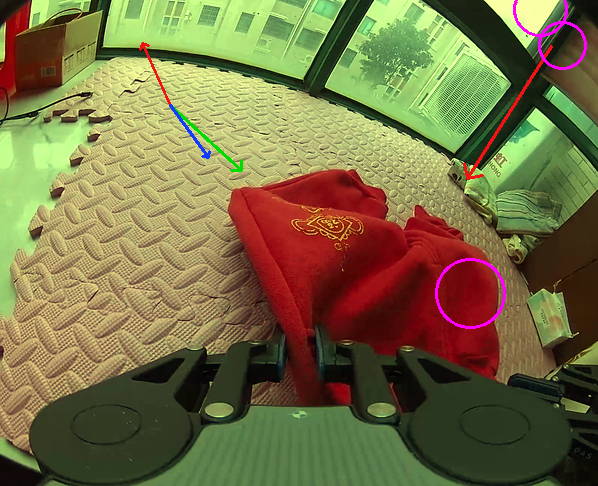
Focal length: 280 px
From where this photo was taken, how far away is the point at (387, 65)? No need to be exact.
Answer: 60 centimeters.
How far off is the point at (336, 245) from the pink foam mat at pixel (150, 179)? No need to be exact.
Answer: 22 centimeters.
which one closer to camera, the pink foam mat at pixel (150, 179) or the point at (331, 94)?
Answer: The pink foam mat at pixel (150, 179).
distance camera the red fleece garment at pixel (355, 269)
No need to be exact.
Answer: 20 centimeters.
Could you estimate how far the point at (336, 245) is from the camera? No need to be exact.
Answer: 19 centimeters.
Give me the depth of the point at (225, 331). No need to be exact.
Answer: 21 centimeters.
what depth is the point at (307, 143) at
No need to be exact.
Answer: 44 centimeters.
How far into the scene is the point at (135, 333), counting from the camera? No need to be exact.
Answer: 17 centimeters.
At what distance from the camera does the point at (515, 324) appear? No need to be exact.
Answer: 40 centimeters.
